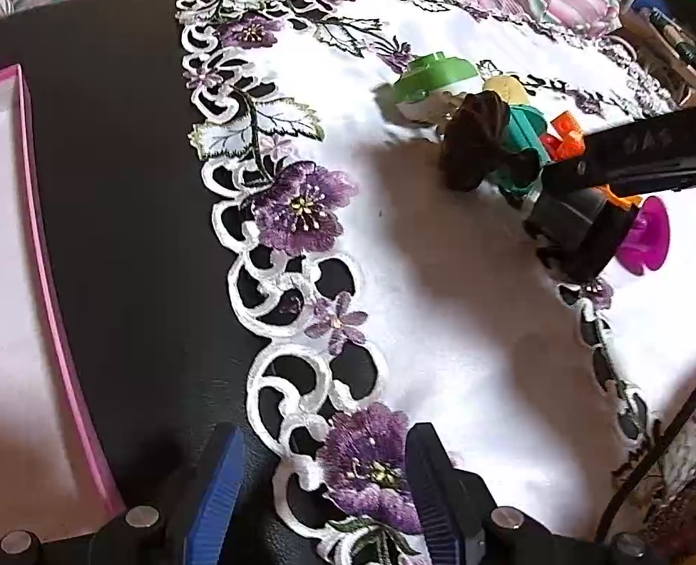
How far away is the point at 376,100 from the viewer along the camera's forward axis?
28.9 cm

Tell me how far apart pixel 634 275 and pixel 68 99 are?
16.44 inches

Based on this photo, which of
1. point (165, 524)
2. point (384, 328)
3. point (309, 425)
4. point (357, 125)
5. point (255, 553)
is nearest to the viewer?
point (165, 524)

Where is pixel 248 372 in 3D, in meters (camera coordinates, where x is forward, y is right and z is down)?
(0.176, -0.041, 0.037)

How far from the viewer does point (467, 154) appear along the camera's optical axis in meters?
0.239

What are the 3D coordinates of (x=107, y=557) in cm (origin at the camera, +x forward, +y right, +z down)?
(5.6, -4.1, 4.7)

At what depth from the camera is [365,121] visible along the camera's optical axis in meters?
0.273

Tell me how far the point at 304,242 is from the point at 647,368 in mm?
231

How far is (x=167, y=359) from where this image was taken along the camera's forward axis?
0.169 m

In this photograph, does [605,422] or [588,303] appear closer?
[605,422]

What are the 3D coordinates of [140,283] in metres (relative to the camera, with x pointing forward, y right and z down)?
(0.183, -0.094, -0.001)

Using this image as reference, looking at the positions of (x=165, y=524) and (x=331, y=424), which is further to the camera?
(x=331, y=424)

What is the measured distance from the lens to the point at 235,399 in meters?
0.169

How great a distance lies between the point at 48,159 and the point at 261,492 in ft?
0.705

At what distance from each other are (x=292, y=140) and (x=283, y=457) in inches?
6.82

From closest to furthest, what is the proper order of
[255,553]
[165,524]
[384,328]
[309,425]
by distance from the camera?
[165,524] → [255,553] → [309,425] → [384,328]

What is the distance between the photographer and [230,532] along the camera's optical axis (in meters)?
0.141

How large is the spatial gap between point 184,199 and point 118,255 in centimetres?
4.6

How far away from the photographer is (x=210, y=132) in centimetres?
23.9

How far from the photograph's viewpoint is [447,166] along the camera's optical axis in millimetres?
250

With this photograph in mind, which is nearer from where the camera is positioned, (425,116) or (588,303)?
(588,303)

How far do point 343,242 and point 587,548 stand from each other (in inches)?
6.84

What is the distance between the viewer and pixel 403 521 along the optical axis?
15.3 centimetres
